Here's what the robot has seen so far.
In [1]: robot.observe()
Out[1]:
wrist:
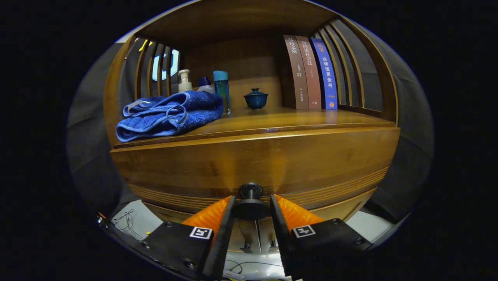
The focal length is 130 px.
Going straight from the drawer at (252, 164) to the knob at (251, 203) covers 4.3cm.
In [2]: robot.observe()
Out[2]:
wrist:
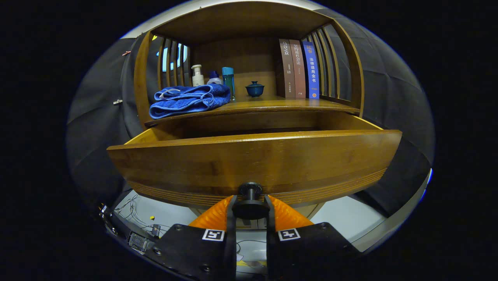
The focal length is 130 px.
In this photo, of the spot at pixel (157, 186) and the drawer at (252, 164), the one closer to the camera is the drawer at (252, 164).
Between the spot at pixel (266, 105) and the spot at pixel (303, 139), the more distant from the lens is the spot at pixel (266, 105).
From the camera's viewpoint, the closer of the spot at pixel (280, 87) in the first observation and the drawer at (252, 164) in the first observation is the drawer at (252, 164) in the first observation.
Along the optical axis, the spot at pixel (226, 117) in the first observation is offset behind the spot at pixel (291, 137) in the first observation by 12.3cm.
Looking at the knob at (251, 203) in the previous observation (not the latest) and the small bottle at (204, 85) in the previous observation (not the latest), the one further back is the small bottle.
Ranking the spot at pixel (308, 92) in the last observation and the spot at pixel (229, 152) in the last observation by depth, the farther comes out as the spot at pixel (308, 92) in the last observation.
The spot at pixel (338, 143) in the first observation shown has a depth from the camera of 11.1cm.
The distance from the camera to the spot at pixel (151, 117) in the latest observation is 23.1cm.
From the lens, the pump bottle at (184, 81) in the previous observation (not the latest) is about 29.2cm away.
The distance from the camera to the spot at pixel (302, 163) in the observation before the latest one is 11.8cm.
